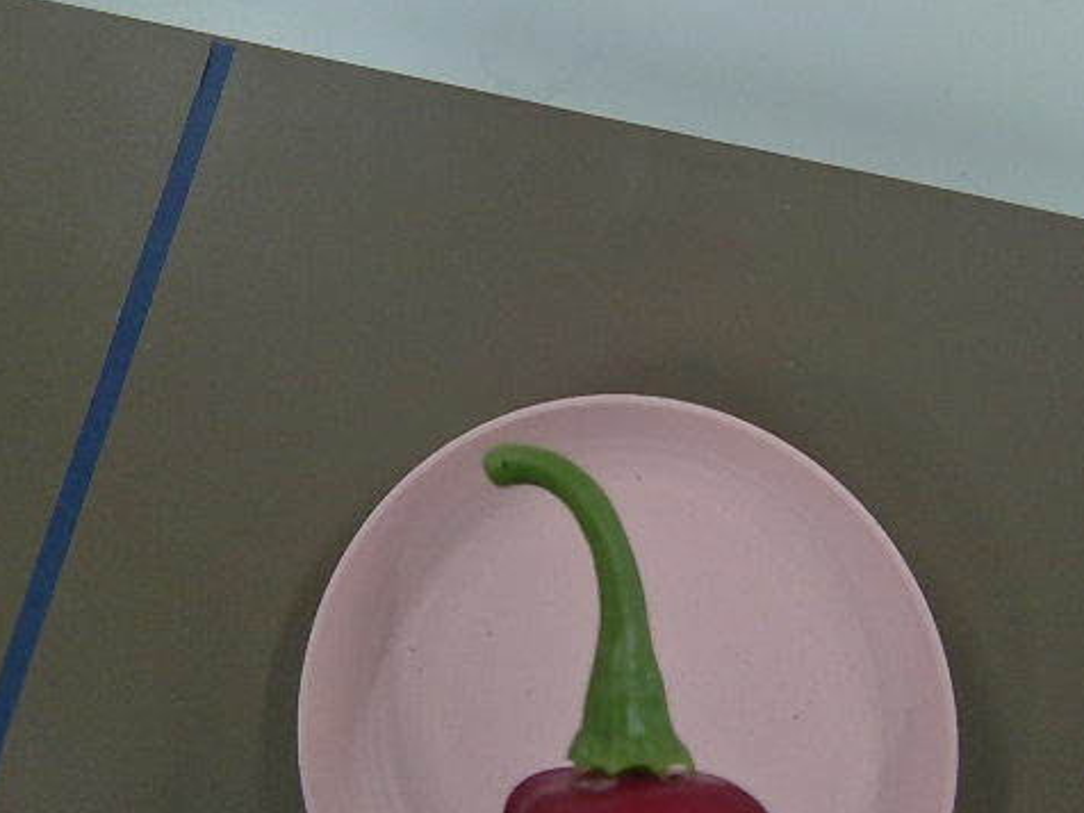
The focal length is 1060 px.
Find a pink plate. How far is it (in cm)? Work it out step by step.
Location: (447, 663)
Edges: (308, 650), (941, 650)
Span in pixels = 941 − 308 = 633 px
Real span ≈ 19.6 cm
Depth = focal length × real span / span in pixels = 1060 × 19.6 / 633 = 32.8 cm
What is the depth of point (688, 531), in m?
0.346
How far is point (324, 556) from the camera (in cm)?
37.1
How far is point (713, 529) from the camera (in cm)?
34.4
